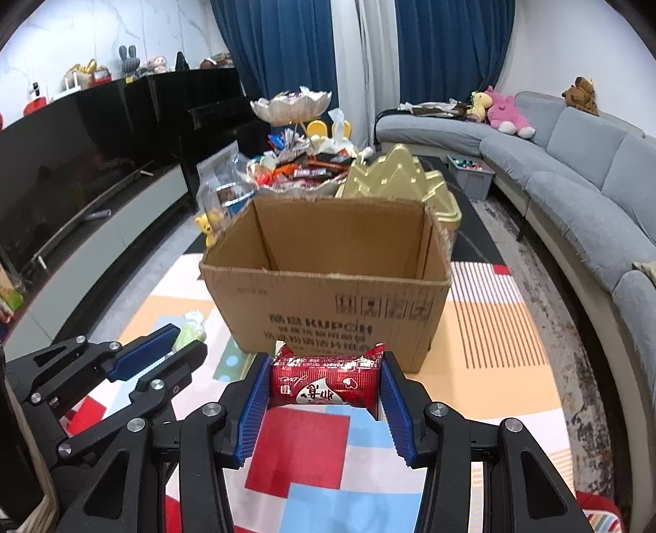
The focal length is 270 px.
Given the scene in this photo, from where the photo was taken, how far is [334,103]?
7.235 ft

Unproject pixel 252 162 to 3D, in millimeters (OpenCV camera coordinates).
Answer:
(-237, -336, 787)

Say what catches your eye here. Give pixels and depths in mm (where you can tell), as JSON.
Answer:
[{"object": "gold mountain-shaped tin", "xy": [399, 176], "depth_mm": 377}, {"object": "green candy", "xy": [190, 332], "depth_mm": 152}, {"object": "black TV cabinet", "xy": [103, 161]}, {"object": "open brown cardboard box", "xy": [334, 300], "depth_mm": 228}, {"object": "grey sofa", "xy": [581, 178]}, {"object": "tiered dish", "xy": [292, 104], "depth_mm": 505}]

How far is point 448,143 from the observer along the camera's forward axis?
1585 millimetres

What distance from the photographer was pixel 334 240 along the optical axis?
1.200 feet

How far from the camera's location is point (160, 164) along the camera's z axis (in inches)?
60.55

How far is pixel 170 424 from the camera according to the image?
0.221ft

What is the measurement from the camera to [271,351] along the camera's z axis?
31.5 centimetres

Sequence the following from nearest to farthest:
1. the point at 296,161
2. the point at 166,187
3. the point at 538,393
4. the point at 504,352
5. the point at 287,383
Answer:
1. the point at 287,383
2. the point at 538,393
3. the point at 504,352
4. the point at 296,161
5. the point at 166,187

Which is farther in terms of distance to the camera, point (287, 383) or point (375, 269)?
point (375, 269)

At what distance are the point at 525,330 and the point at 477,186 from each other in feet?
4.778

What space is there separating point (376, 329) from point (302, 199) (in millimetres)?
188

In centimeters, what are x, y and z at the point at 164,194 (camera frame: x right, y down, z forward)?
(-100.2, -46.1, 139.0)

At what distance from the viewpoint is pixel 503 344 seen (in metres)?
0.305

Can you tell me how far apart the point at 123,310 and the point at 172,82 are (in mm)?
1603

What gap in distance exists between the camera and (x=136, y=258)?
4.356 ft

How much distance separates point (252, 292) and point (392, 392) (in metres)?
0.185
